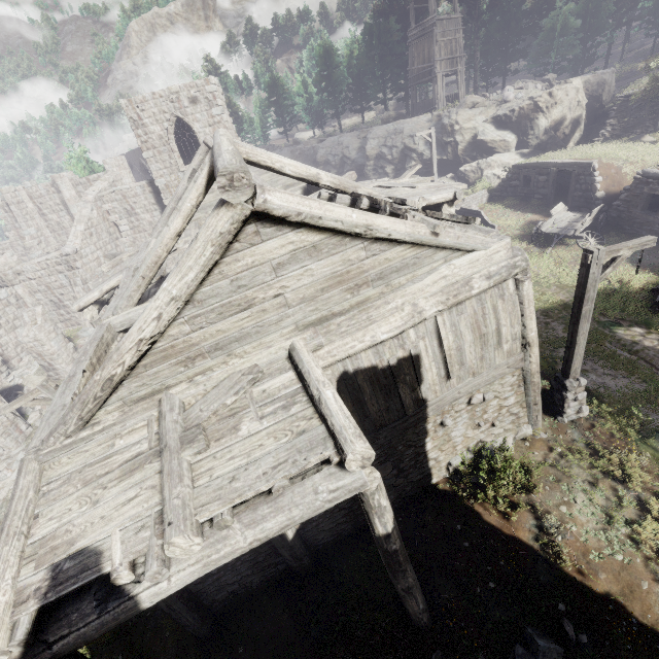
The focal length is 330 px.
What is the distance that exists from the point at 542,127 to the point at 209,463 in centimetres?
3013

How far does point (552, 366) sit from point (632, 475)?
3703 mm

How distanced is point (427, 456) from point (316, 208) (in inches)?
259

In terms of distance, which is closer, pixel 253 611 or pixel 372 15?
pixel 253 611

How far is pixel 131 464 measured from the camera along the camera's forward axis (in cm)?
467

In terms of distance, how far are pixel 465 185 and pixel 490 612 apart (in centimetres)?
1213

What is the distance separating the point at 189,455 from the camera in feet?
14.9

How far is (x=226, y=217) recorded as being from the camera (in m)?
4.15

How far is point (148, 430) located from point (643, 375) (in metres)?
12.8

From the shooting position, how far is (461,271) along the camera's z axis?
6.23 metres

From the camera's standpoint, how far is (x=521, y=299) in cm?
695

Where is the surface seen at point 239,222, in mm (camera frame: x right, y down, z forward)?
(-1163, -1376, 4254)

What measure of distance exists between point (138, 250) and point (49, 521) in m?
14.8

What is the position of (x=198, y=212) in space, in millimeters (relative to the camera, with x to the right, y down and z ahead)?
(-6680, -5947, 16766)

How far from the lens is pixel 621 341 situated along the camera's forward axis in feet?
35.5

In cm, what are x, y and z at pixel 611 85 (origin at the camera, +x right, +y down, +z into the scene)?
(2248, -1944, 2630)

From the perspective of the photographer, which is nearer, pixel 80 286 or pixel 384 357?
pixel 384 357

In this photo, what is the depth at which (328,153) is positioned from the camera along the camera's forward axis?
1560 inches

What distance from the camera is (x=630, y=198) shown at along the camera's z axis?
51.3 ft

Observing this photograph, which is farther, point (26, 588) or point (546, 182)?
point (546, 182)

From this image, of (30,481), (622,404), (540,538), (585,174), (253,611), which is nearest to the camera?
(30,481)

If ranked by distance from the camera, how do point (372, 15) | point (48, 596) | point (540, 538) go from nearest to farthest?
point (48, 596), point (540, 538), point (372, 15)

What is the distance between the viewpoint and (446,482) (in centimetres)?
859
